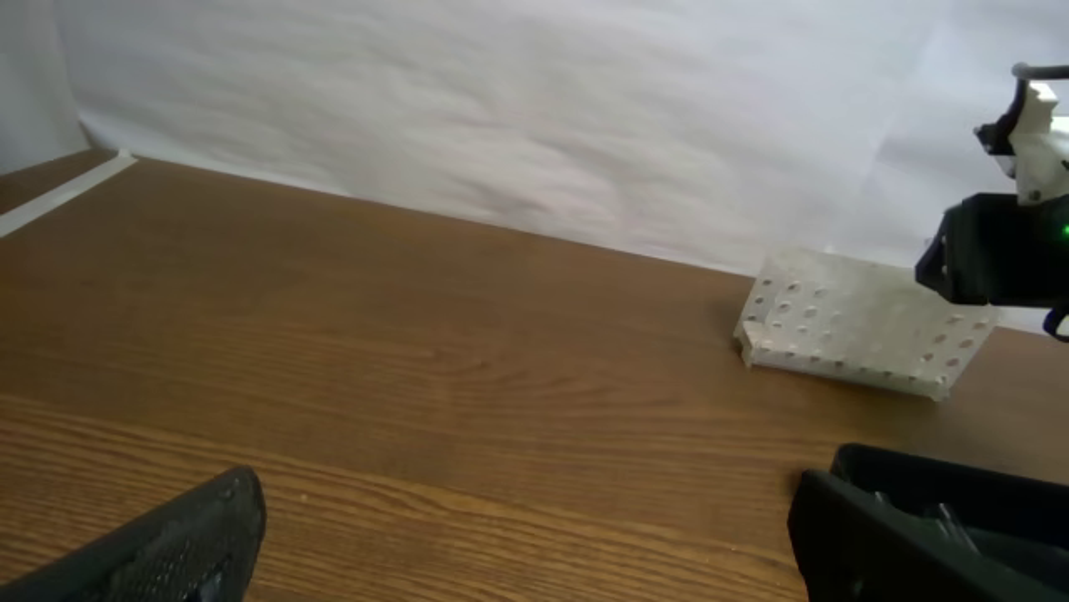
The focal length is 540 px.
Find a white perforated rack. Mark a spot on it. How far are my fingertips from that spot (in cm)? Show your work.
Where the fingertips would meet: pixel (524, 503), depth ≈ 9.6 cm
White perforated rack: pixel (844, 323), depth ≈ 45.3 cm
Ahead = object depth - fingertip depth = 45.3 - 9.6 = 35.7 cm
Right of the fingertips ≈ 27.0 cm
Down from the fingertips ≈ -1.8 cm
Distance = √(ahead² + right² + down²) = √(35.7² + 27.0² + (-1.8)²) = 44.8 cm
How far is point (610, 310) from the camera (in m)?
0.52
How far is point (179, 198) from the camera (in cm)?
57.8
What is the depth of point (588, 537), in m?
0.30
